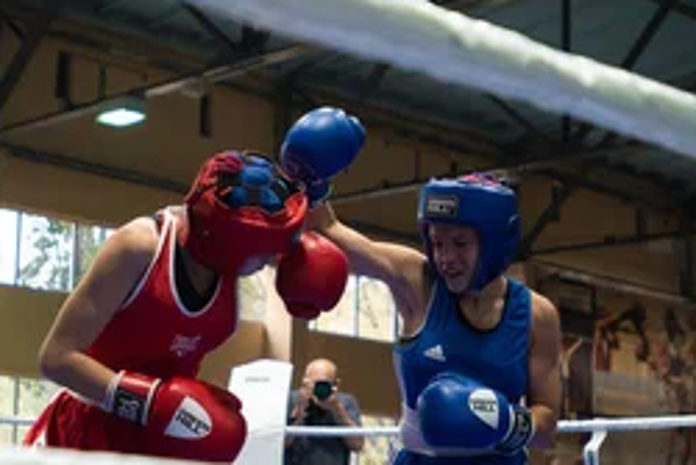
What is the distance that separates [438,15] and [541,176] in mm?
12959

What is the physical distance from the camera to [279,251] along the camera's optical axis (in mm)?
1830

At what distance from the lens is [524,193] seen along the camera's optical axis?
13.7 m

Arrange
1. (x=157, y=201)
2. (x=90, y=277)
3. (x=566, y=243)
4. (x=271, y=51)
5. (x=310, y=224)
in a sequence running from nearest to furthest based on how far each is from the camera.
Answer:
(x=90, y=277) < (x=310, y=224) < (x=271, y=51) < (x=157, y=201) < (x=566, y=243)

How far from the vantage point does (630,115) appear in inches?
42.6

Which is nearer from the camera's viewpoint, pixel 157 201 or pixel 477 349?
pixel 477 349

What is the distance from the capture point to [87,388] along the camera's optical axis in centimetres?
182

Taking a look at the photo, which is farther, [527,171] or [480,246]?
[527,171]

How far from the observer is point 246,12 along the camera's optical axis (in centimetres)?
84

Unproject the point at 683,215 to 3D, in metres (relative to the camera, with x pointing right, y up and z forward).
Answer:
(3.55, 0.17, 15.21)

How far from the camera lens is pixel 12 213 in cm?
1038

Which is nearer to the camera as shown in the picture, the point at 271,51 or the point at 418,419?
the point at 418,419

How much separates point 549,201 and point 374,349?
2.70m

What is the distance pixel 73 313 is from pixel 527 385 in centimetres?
81

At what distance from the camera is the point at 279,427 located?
4681 mm

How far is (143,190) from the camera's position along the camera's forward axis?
1097 centimetres

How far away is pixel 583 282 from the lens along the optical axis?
1402 cm

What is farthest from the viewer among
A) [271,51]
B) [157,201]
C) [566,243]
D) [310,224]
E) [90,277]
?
[566,243]

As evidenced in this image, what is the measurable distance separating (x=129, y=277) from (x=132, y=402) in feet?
0.61

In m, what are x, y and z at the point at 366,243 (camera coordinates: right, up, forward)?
(0.03, -0.02, 2.23)

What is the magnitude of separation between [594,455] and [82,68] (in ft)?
23.5

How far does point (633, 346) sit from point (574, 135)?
335cm

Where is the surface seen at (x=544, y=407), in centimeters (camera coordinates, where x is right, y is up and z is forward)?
(32, -28, 231)
